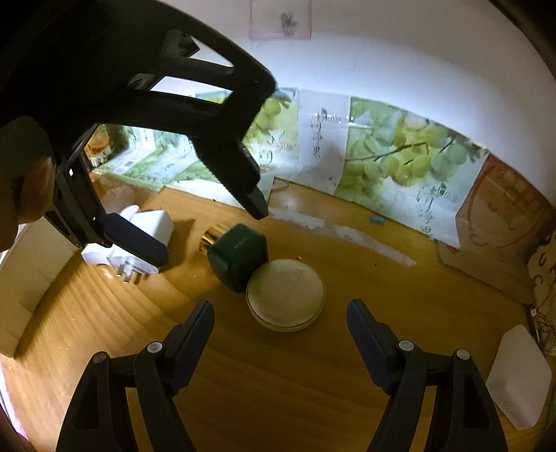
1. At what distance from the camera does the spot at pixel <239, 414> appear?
Depth: 0.099 metres.
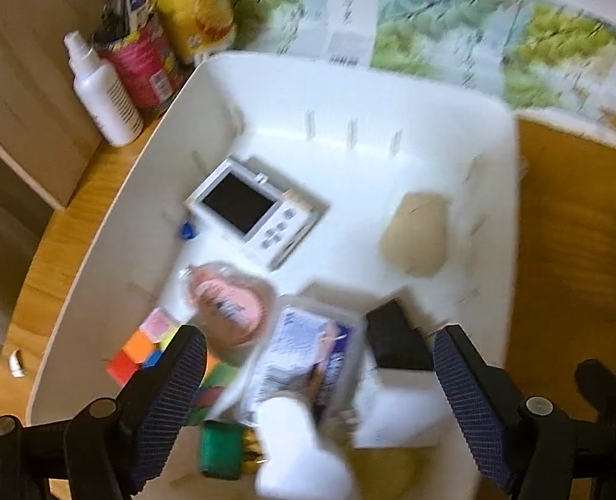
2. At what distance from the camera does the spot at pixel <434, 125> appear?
Depth: 0.266 metres.
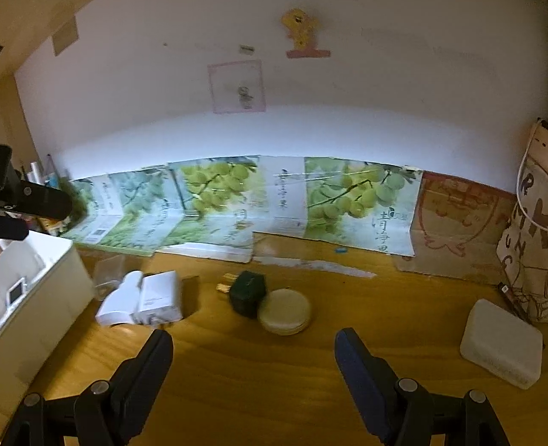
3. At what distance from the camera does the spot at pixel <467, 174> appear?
Depth: 0.275 metres.
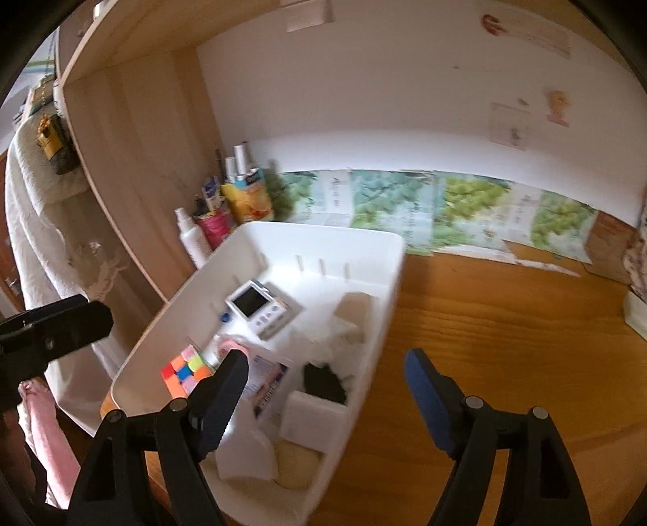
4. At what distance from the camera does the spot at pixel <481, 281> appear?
Depth: 0.313 metres.
